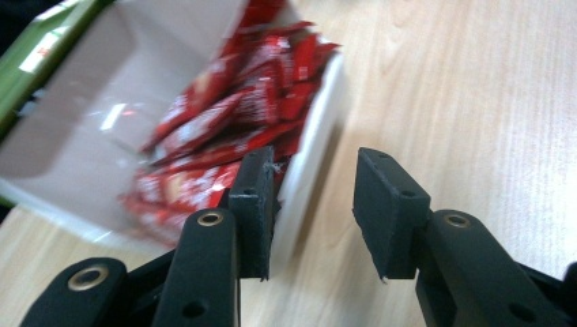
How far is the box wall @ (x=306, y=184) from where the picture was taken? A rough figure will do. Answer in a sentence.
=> The distance from the camera to the box wall @ (x=306, y=184) is 14 cm.
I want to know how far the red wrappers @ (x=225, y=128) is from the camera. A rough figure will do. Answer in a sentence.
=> The camera is separated from the red wrappers @ (x=225, y=128) by 15 cm.
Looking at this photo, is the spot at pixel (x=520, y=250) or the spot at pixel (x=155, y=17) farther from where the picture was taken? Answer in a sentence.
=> Between the spot at pixel (x=155, y=17) and the spot at pixel (x=520, y=250), the one that lies farther from the camera is the spot at pixel (x=155, y=17).
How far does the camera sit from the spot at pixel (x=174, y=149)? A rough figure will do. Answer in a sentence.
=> The spot at pixel (x=174, y=149) appears at a camera distance of 17 cm.
